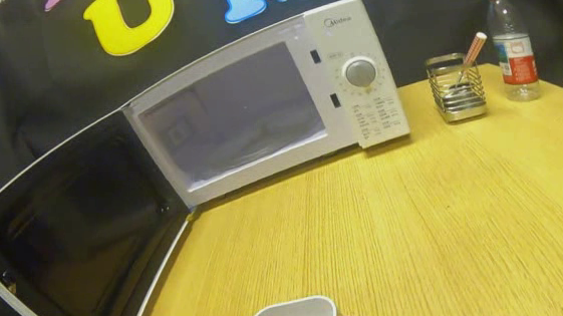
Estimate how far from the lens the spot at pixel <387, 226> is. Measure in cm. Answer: Depth: 30 centimetres.
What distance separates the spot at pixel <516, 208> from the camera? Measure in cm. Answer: 23 centimetres.
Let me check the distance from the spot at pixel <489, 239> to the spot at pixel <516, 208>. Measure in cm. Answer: Estimated: 5 centimetres.
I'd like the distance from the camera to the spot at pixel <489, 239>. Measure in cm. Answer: The camera is 22 centimetres from the spot at pixel <489, 239>.
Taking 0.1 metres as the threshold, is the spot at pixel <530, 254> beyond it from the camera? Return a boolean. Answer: True
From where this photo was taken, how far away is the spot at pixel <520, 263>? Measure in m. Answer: Its depth is about 0.18 metres.
